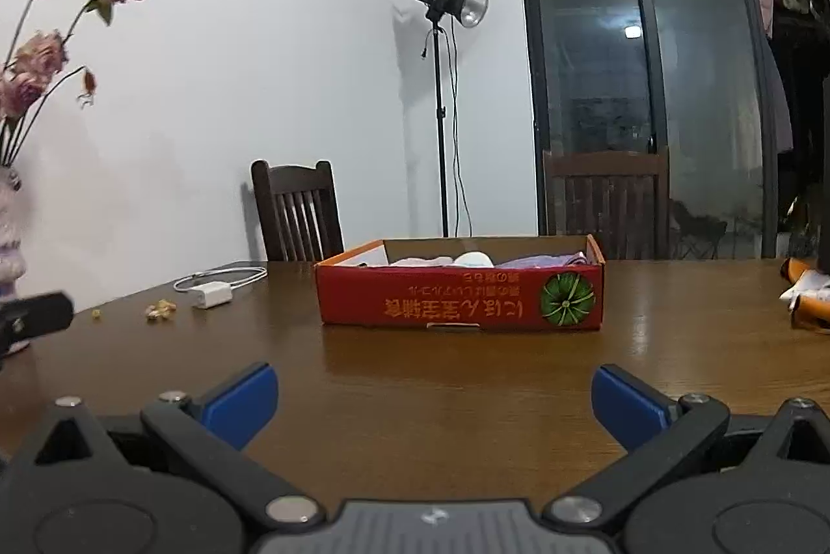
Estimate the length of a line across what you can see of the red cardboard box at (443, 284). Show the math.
Actual span ≈ 32.7 cm
Opposite edges: (315, 287), (605, 282)
Apparent span = √((605 - 315)² + (287 - 282)²) = 290 px
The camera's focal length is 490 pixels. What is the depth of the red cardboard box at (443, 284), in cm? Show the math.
Depth = focal length × actual span / apparent span = 490 × 32.7 / 290 = 55.3 cm
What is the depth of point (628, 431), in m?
0.108
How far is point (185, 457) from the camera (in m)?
0.066
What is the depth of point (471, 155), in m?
2.146
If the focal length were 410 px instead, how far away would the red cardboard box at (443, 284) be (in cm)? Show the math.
Depth = focal length × actual span / apparent span = 410 × 32.7 / 290 = 46.2 cm
